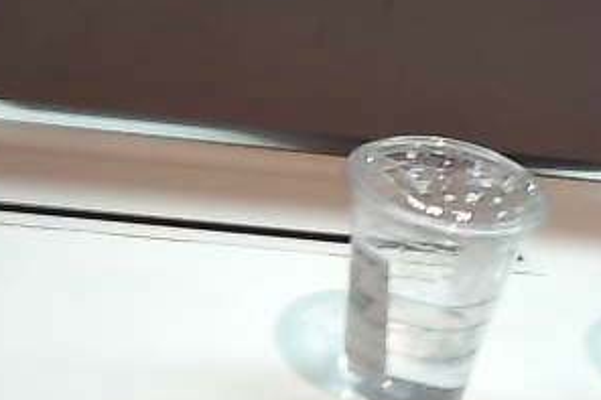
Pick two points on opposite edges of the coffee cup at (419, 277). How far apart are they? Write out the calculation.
Physical size: about 7.2 cm
Edge pixels: (349, 276), (503, 280)
Size in the image = sqrt((503 - 349)^2 + (280 - 276)^2) = 154 px
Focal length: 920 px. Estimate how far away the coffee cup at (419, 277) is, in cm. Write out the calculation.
Distance = focal length * physical size / size in the image = 920 * 7.2 / 154 = 43.0 cm
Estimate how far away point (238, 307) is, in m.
0.542
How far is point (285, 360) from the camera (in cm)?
50.2
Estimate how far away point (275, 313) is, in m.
0.542
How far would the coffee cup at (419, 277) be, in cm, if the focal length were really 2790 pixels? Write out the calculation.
Distance = focal length * physical size / size in the image = 2790 * 7.2 / 154 = 130.4 cm
